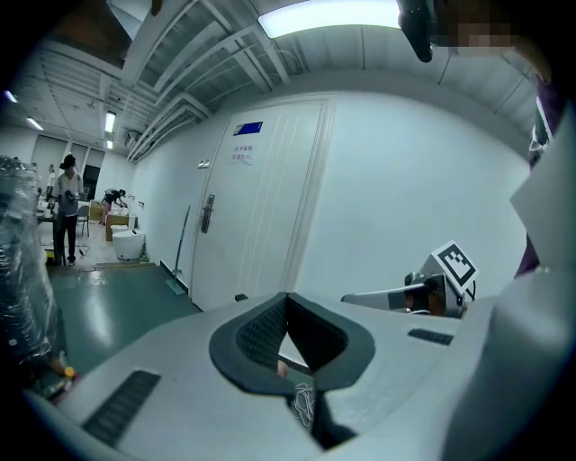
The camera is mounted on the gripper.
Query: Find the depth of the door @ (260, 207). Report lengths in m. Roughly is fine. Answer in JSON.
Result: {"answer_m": 0.94}
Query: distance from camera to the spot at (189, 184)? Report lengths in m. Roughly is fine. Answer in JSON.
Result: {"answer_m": 1.34}
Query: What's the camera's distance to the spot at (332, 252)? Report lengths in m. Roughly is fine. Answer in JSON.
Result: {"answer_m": 0.75}
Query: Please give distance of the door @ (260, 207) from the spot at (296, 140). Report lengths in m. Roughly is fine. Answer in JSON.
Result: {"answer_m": 0.55}
